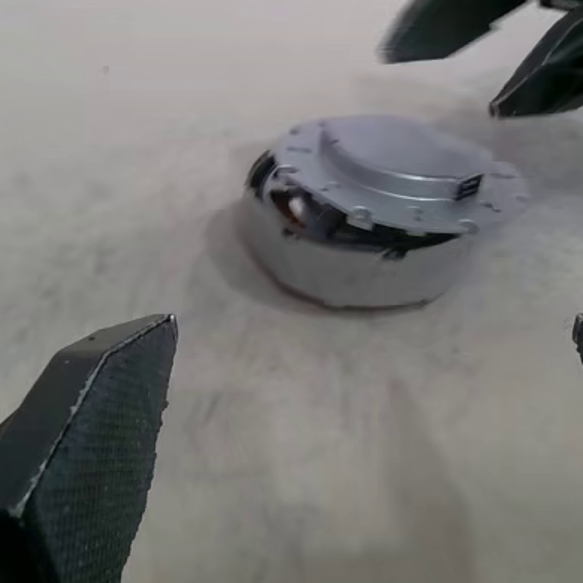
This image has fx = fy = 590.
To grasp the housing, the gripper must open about 0.094 m.
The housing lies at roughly 0.184 m from the camera.
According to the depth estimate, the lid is 0.185 m from the camera.
